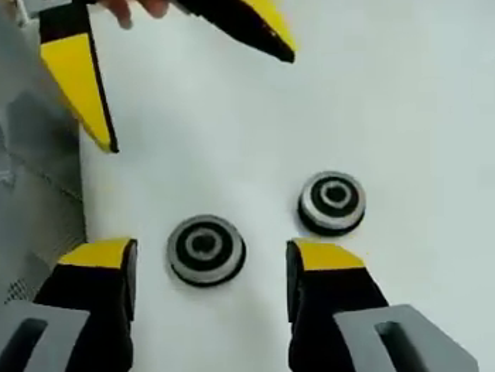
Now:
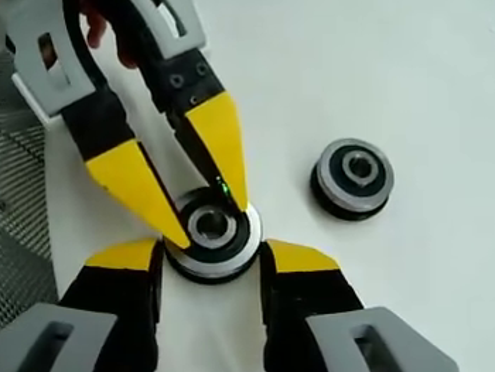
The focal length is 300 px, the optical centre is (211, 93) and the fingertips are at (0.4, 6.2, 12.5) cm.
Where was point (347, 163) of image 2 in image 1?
[324, 192]
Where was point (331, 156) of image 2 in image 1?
[312, 186]
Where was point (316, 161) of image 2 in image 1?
[300, 191]
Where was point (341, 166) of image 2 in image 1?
[320, 194]
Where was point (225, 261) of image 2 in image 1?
[214, 269]
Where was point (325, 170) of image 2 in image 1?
[307, 198]
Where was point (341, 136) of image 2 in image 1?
[321, 170]
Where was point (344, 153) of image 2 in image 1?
[322, 184]
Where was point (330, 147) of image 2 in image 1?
[311, 180]
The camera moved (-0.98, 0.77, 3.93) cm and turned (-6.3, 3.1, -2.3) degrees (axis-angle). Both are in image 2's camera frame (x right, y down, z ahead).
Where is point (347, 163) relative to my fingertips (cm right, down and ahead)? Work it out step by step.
Same point in image 1: (324, 192)
Lens distortion: noticeable, but triangulation still works here
Corrected for the turn = (324, 192) rotated by (6.3, -3.1, 2.3) degrees = (300, 159)
Shift in x = 300 - 347 = -47 px
Pixels from centre = 300 - 211 = 89 px
Depth = (focal length · move right - pixels from centre · move ahead) / shift = (300 · (-0.98) - 89 · 3.93) / (-47) = (-294 - 349.77) / (-47) = -643.77 / (-47) = 13.7 cm
Right of the camera ≈ 6.8 cm
Down from the camera ≈ 3.5 cm
From the fingertips = (right, down, depth) - fingertips = (6.8, 3.5, 13.7) - (0.4, 6.2, 12.5) = (6.4, -2.7, 1.2) cm
If I closed now, would that point be between the fingertips? no
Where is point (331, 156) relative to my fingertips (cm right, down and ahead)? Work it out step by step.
Same point in image 1: (312, 186)
Lens distortion: noticeable, but triangulation still works here
Corrected for the turn = (312, 186) rotated by (6.3, -3.1, 2.3) degrees = (289, 153)
Shift in x = 289 - 331 = -42 px
Pixels from centre = 289 - 211 = 78 px
Depth = (focal length · move right - pixels from centre · move ahead) / shift = (300 · (-0.98) - 78 · 3.93) / (-42) = (-294 - 306.54) / (-42) = -600.54 / (-42) = 14.3 cm
Right of the camera ≈ 6.2 cm
Down from the camera ≈ 3.2 cm
From the fingertips = (right, down, depth) - fingertips = (6.2, 3.2, 14.3) - (0.4, 6.2, 12.5) = (5.8, -3.0, 1.8) cm
If I closed now, would that point be between the fingertips? no
